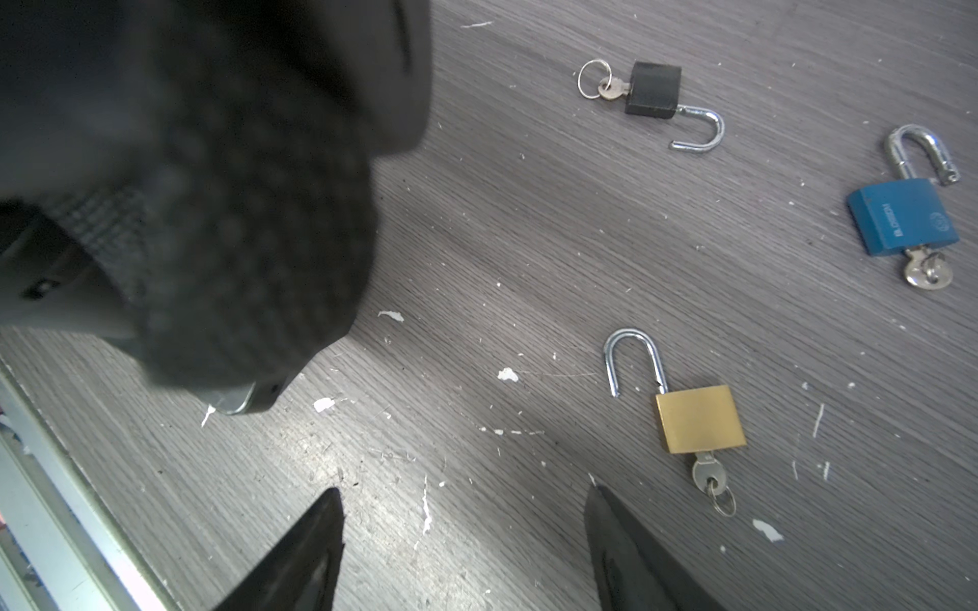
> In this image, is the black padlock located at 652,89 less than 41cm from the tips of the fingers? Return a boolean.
True
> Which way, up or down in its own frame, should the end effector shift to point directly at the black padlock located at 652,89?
Up
